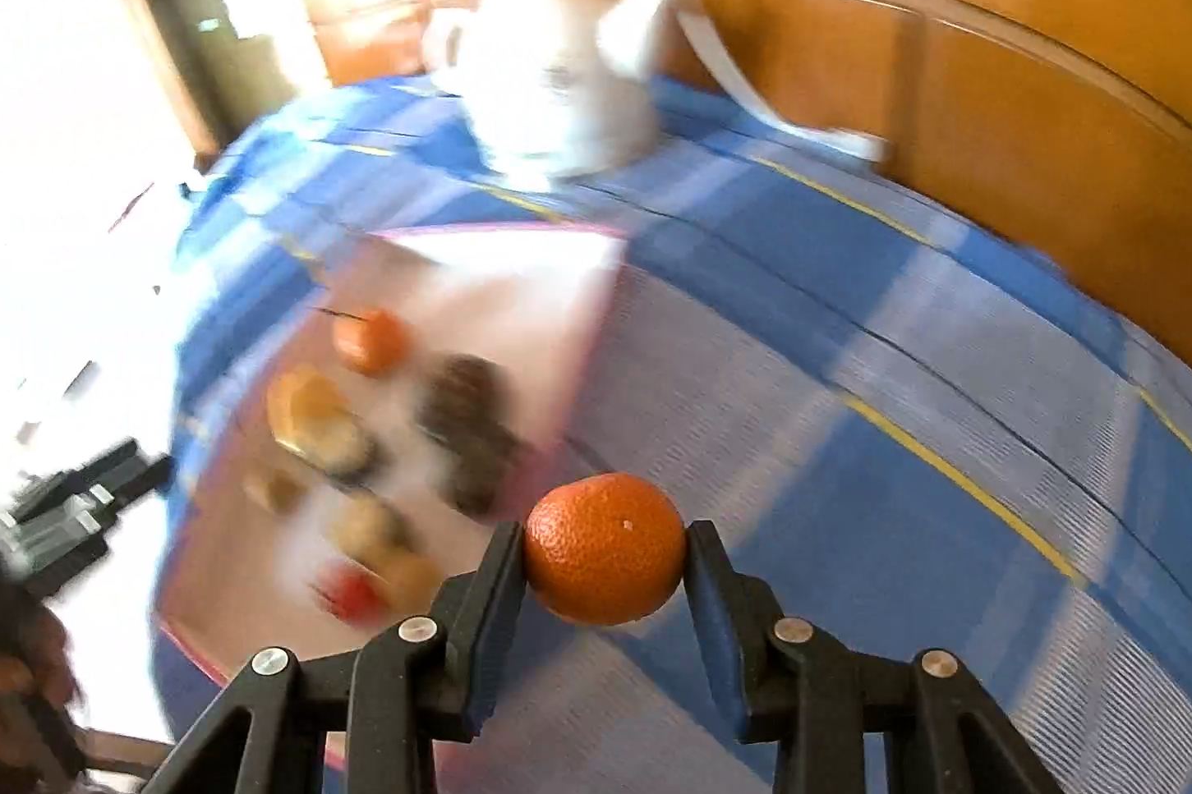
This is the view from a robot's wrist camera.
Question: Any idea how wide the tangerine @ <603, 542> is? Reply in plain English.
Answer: 37 millimeters or so.

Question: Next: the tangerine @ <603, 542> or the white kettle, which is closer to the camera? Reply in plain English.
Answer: The nearer one is the tangerine.

